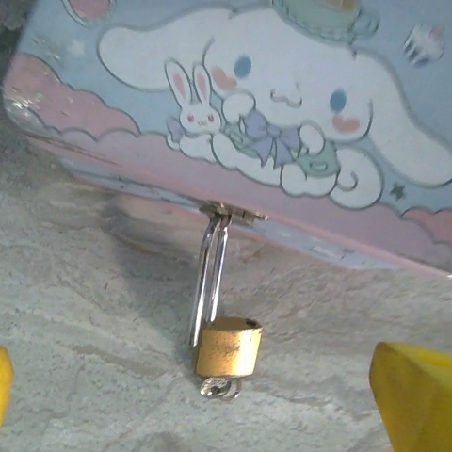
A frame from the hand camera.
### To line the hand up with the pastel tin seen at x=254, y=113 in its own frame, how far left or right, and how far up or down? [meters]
Right 0.022 m, up 0.053 m

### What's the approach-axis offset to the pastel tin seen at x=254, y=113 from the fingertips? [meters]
0.060 m

